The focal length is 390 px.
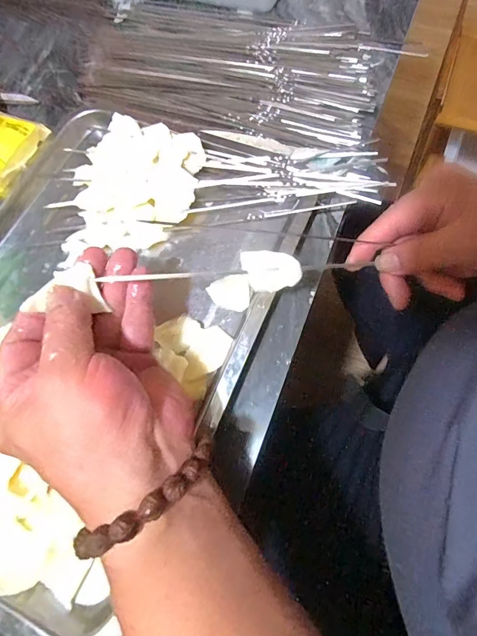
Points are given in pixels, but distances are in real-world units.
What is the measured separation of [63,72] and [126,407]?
432mm

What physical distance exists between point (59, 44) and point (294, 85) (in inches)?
12.18

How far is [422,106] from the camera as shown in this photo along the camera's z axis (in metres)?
1.151

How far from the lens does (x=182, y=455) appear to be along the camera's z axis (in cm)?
25.3

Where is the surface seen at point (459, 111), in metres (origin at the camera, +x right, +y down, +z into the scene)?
(0.344, -0.323, 0.509)

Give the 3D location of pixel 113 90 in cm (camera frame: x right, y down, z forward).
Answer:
(-14.1, -26.5, 43.2)

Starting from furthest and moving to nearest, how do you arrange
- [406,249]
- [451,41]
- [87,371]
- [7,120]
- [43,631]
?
[451,41] > [7,120] > [43,631] > [406,249] > [87,371]

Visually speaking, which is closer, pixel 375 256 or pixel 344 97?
pixel 375 256

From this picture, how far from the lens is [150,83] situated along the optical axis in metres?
0.421

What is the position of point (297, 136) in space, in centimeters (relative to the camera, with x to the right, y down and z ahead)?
(6.1, -18.8, 36.6)

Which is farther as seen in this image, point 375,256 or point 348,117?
point 348,117

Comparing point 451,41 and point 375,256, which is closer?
point 375,256

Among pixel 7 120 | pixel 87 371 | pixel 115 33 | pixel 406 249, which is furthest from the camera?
pixel 115 33

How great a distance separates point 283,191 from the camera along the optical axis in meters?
0.346

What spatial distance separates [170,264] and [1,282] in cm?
15.3

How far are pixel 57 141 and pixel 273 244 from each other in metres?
0.261

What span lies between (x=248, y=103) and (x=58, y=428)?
33.9cm

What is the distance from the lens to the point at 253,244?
35.9 centimetres

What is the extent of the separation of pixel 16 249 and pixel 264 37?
0.346 meters

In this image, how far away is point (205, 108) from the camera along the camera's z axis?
399mm

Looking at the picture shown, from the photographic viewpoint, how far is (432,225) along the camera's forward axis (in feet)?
0.806

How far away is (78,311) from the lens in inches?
10.44

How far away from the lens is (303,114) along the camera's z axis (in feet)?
1.219
